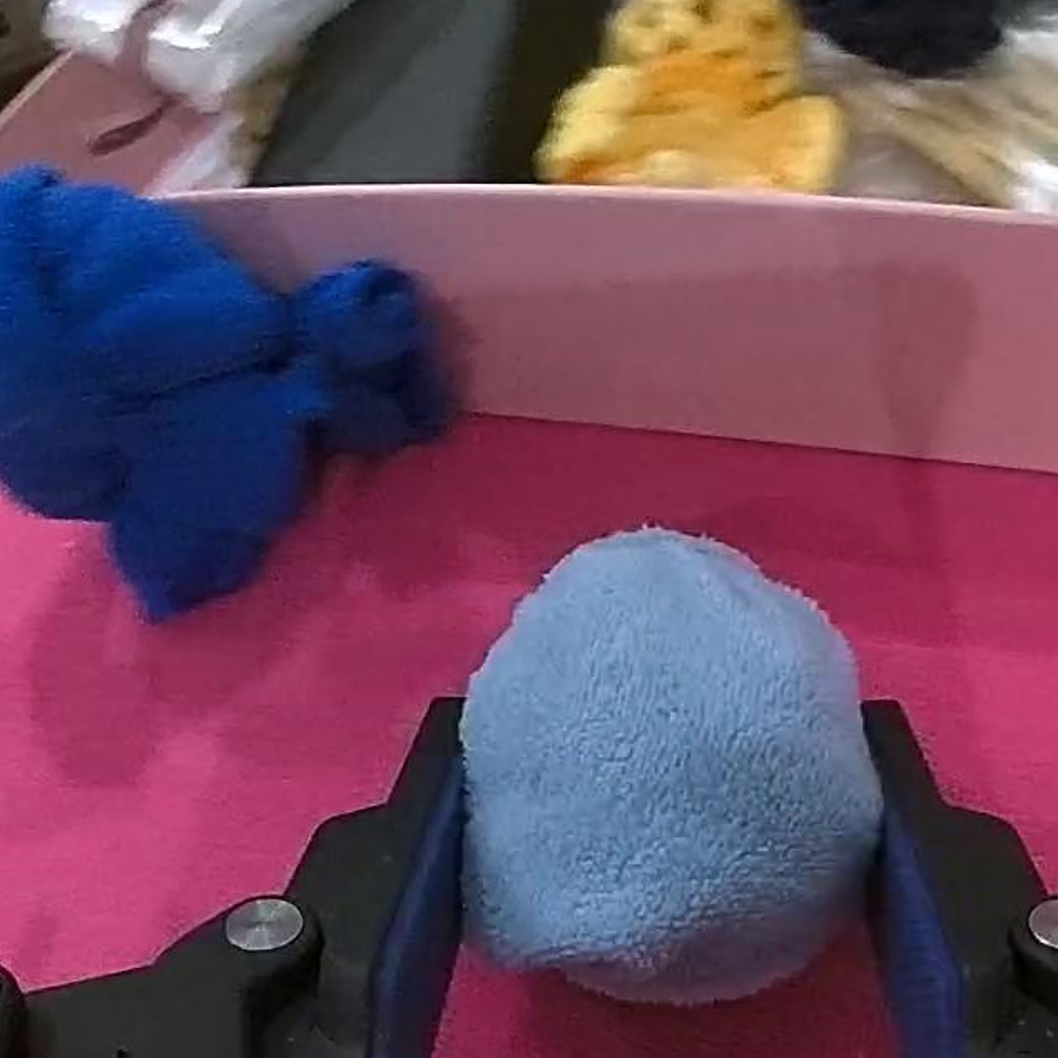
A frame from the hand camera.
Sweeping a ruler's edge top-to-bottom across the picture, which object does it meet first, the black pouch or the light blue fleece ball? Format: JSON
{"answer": "the black pouch"}
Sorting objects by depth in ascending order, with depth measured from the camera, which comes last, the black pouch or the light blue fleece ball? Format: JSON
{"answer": "the black pouch"}
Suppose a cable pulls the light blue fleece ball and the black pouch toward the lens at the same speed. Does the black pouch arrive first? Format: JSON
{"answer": "no"}
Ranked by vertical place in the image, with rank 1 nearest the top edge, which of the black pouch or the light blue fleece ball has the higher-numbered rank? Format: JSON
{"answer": "the light blue fleece ball"}
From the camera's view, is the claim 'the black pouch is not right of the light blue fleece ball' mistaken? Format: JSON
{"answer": "no"}
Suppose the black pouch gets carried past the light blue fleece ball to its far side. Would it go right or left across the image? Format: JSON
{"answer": "right"}
